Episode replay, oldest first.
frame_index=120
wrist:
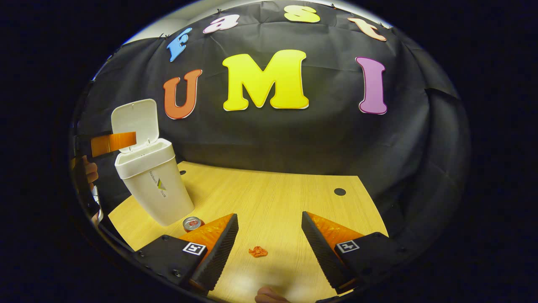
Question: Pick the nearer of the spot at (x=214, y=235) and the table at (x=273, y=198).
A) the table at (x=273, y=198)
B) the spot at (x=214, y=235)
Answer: B) the spot at (x=214, y=235)

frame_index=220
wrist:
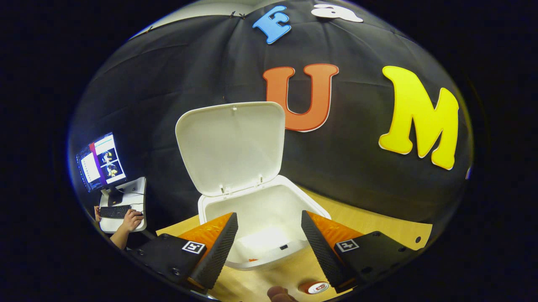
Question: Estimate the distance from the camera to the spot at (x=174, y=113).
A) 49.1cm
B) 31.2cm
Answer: A) 49.1cm

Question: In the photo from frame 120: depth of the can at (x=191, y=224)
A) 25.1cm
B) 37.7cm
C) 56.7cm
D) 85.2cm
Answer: A) 25.1cm

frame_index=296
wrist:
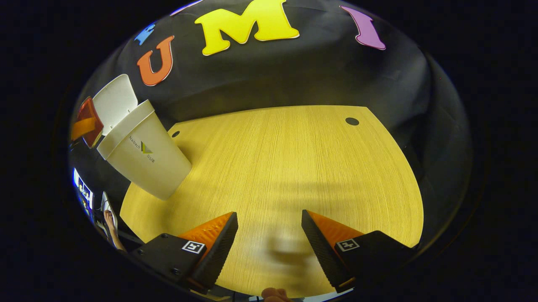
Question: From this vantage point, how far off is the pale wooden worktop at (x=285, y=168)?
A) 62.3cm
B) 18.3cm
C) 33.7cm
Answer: C) 33.7cm

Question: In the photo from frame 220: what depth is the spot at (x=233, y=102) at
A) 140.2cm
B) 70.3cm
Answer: B) 70.3cm

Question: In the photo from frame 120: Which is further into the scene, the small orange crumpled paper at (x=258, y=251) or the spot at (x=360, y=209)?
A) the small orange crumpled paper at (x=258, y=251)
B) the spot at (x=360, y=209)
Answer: B) the spot at (x=360, y=209)

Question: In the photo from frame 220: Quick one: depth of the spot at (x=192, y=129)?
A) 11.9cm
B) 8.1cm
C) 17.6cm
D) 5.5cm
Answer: C) 17.6cm

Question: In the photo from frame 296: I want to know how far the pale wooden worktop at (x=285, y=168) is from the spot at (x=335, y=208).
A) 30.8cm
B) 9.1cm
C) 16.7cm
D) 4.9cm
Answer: C) 16.7cm

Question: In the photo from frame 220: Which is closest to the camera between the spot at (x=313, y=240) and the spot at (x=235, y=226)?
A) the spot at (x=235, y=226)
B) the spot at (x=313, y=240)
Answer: B) the spot at (x=313, y=240)

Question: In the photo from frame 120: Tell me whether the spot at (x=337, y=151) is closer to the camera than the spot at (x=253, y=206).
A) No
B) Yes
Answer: A) No

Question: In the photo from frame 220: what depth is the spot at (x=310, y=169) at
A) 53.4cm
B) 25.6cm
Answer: A) 53.4cm

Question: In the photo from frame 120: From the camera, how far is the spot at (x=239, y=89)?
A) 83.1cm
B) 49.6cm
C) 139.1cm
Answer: B) 49.6cm

